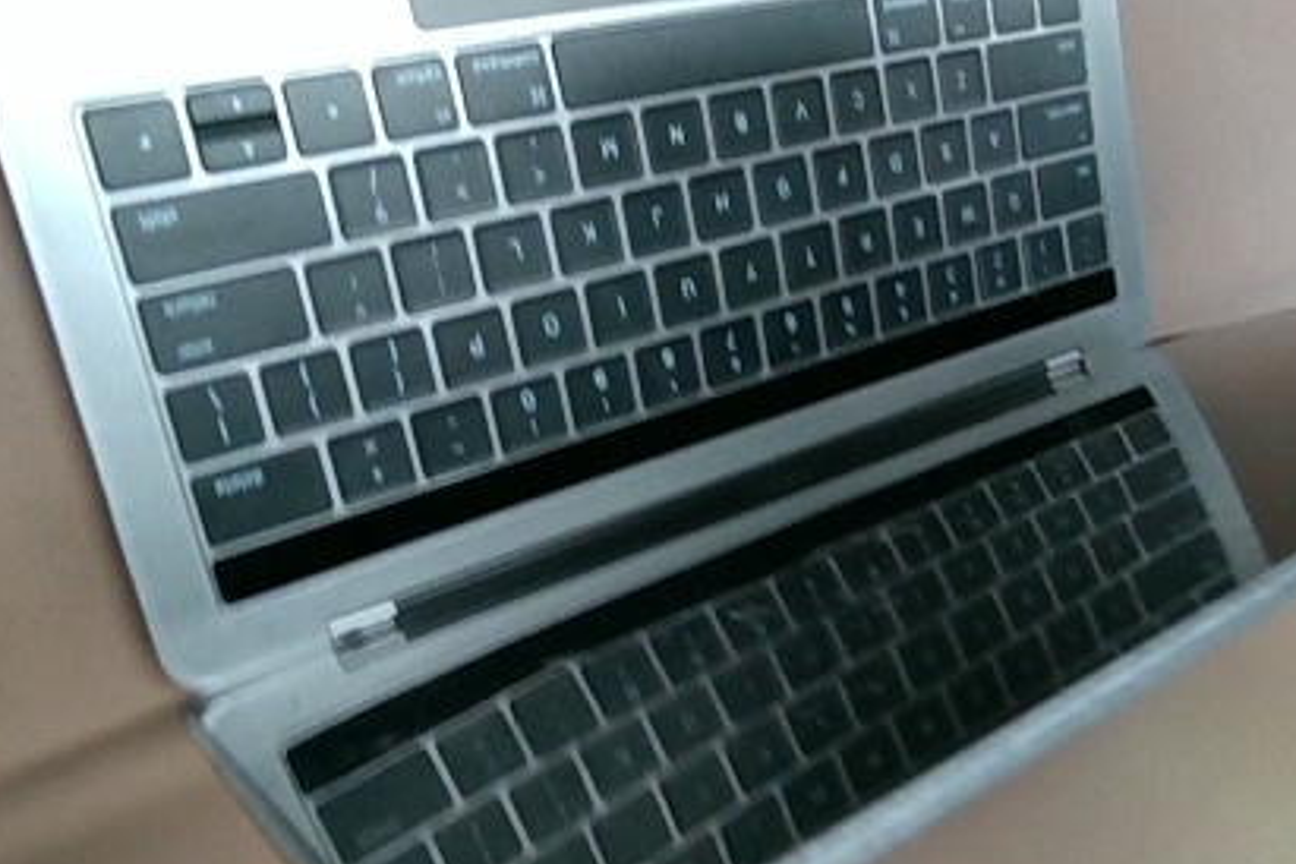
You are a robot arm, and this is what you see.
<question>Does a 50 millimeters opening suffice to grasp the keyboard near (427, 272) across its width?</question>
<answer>nope</answer>
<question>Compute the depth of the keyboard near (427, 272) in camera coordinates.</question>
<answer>The depth is 27.1 centimeters.</answer>
